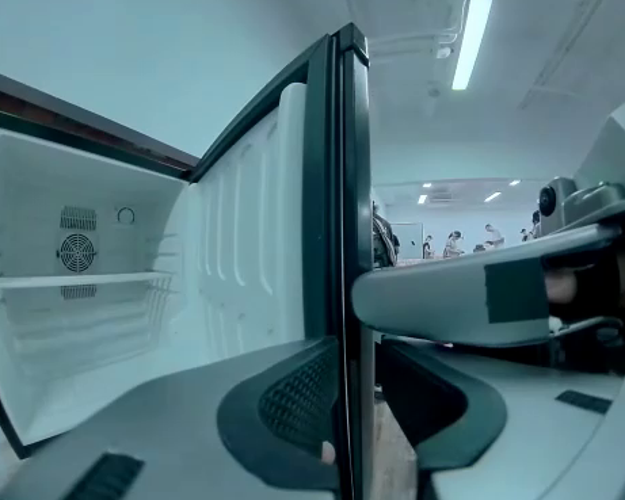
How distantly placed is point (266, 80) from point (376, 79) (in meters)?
1.577

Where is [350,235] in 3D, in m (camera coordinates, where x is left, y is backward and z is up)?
(-0.019, -0.102, 0.008)

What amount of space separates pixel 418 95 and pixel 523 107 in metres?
1.913

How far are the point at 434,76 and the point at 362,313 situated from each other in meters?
2.808

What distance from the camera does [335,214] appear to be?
103mm

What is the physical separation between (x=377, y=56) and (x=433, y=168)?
1.877 metres

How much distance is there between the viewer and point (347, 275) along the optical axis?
103 millimetres

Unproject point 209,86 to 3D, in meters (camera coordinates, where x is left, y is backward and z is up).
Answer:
(0.486, -0.721, 0.693)

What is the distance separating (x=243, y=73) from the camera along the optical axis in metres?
0.877

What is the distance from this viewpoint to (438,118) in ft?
7.689

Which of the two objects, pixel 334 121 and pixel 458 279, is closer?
pixel 458 279

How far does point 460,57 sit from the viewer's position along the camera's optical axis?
3.677ft

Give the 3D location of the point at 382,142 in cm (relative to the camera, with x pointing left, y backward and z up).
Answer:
(-103.2, -274.5, 165.0)

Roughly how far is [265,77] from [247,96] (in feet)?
0.849

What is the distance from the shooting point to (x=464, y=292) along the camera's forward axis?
53 millimetres

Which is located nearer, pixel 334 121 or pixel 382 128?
pixel 334 121

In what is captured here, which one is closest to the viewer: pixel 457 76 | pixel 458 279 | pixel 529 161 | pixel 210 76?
pixel 458 279

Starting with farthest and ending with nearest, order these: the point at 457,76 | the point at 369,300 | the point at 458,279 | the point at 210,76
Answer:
the point at 457,76 > the point at 210,76 > the point at 369,300 > the point at 458,279

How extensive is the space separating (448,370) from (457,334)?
15 millimetres

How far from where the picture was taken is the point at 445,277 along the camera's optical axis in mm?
58

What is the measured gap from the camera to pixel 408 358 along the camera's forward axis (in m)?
0.075

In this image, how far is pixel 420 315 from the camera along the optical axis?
6.5 cm

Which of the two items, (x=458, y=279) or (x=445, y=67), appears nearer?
(x=458, y=279)
